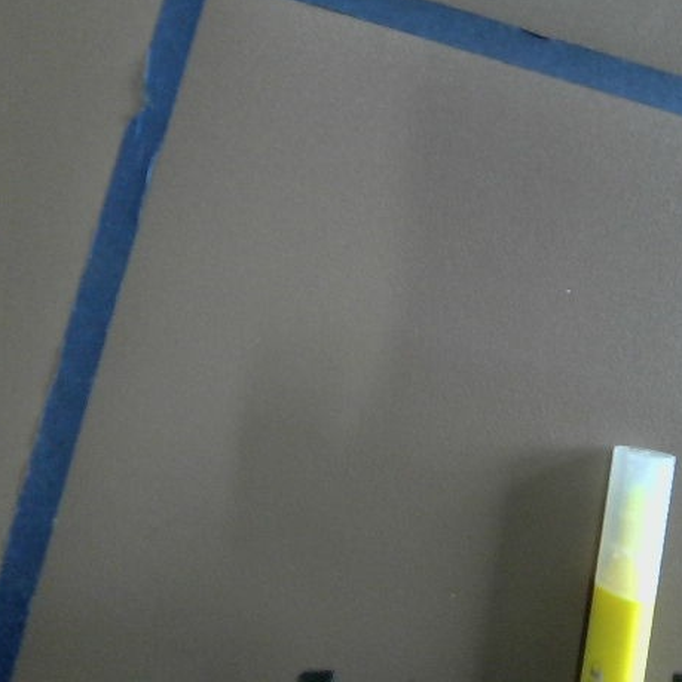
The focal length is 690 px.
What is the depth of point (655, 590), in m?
0.18
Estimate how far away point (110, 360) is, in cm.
17.4
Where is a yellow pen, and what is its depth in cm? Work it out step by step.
Pixel: (642, 473)
Edges: (598, 563), (658, 571)
Apparent span = √((658 − 598)² + (571 − 563)²) = 61 px
Real span ≈ 1.5 cm
Distance = focal length × real span / apparent span = 690 × 1.5 / 61 = 17.0 cm
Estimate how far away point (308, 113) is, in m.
0.18
